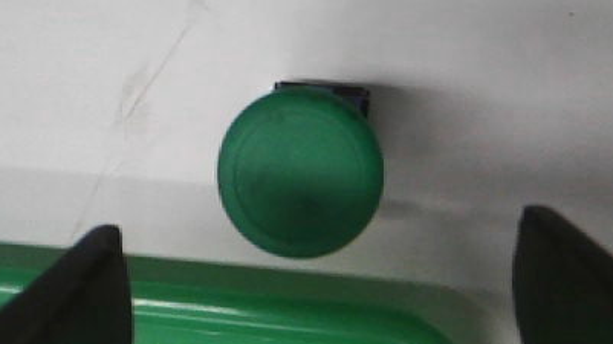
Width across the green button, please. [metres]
0.038
